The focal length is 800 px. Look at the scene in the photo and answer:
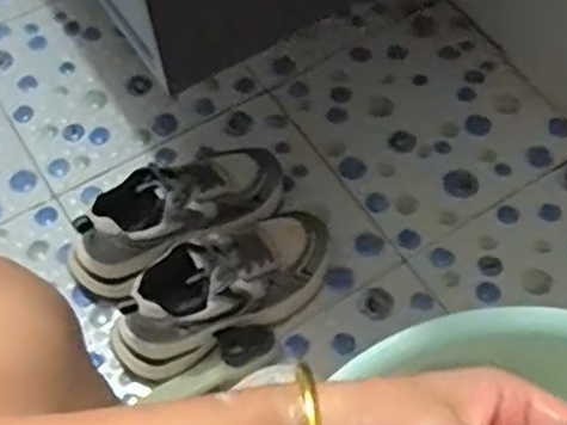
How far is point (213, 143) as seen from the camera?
99.6 cm

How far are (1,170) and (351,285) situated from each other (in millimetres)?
446

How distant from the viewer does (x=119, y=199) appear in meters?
0.83

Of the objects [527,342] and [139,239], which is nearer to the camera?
[527,342]

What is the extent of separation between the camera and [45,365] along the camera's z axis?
1.124 ft

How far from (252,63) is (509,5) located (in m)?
0.37

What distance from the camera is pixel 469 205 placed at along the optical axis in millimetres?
944

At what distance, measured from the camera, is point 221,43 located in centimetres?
63.7

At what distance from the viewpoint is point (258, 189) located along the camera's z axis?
89.3cm

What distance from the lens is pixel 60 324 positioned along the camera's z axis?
14.29 inches

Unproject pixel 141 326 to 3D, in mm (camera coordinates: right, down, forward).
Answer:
(-138, 111, 788)

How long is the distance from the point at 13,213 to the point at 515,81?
2.126 ft

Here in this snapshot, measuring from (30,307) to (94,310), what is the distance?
1.802 feet

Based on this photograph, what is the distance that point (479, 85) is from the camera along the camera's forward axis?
103.7cm

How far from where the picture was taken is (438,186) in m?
0.96

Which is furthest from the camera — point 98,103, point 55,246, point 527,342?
point 98,103

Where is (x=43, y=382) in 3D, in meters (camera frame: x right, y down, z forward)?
(-0.100, 0.071, 0.338)

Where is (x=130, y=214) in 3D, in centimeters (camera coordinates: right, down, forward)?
(-15.6, 0.2, 82.9)

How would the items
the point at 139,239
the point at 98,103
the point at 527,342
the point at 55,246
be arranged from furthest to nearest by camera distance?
the point at 98,103
the point at 55,246
the point at 139,239
the point at 527,342

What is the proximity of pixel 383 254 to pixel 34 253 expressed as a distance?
39.9 cm

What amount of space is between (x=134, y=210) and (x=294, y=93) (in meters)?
0.30

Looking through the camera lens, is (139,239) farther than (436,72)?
No

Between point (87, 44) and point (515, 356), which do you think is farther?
point (87, 44)
